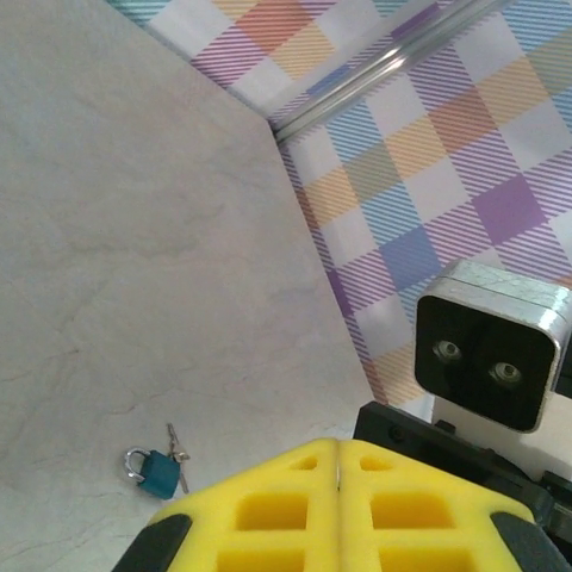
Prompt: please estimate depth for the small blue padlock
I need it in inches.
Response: 11.9

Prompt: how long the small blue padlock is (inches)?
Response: 1.5

